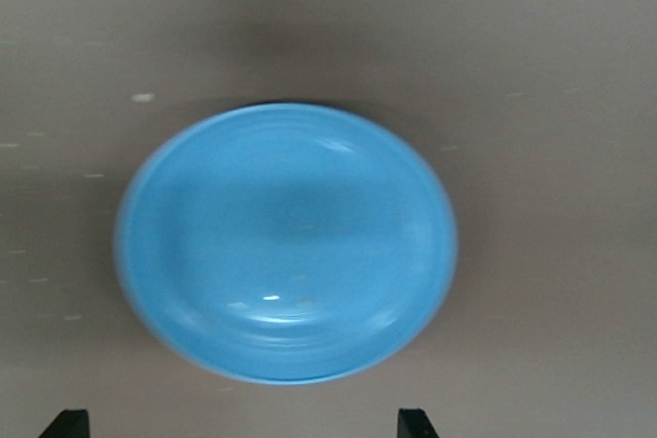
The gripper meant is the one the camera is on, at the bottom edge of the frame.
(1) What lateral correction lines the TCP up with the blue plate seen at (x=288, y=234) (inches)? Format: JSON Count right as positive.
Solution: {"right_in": 0.6}
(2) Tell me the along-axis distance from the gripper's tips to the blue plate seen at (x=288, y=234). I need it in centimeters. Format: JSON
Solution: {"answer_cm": 17.0}
